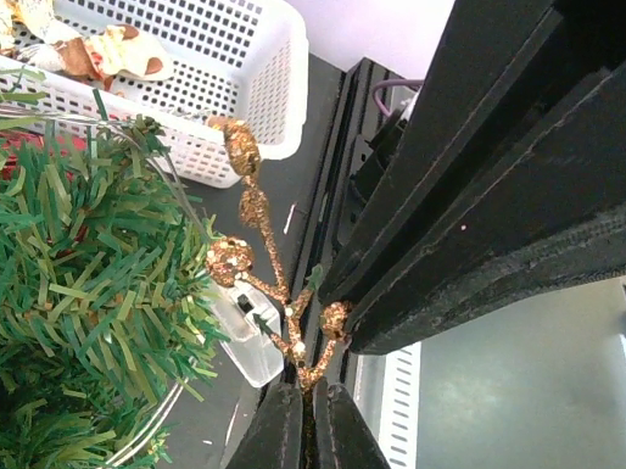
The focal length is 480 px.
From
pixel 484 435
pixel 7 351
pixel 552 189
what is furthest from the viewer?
pixel 484 435

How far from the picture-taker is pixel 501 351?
0.550m

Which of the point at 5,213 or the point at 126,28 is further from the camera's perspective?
the point at 126,28

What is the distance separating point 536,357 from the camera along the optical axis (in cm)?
57.1

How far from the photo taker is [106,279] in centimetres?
12.5

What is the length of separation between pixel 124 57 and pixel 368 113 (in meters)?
0.360

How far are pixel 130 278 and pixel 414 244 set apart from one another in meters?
0.079

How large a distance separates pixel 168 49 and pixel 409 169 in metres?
0.562

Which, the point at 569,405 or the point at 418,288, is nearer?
the point at 418,288

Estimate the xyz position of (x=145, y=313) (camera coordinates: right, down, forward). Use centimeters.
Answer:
(-4.4, 2.1, 12.5)

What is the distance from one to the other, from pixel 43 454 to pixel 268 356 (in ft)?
0.293

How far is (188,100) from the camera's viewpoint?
0.545 metres

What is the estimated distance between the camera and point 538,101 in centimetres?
6.8

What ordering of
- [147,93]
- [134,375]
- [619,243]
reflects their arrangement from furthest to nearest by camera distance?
[147,93] → [134,375] → [619,243]

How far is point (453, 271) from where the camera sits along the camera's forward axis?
2.82 inches

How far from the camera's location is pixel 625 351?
65.8 cm

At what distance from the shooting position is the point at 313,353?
1.438 feet

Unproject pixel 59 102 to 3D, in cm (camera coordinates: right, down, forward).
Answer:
(-19.8, -10.2, 37.1)

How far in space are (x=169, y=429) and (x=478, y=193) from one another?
1.123ft

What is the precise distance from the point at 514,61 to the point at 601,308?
0.749 m

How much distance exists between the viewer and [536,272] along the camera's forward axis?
8.9cm

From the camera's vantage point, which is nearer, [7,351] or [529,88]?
[529,88]

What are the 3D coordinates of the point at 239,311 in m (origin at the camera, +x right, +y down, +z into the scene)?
(-0.026, 0.027, 0.169)
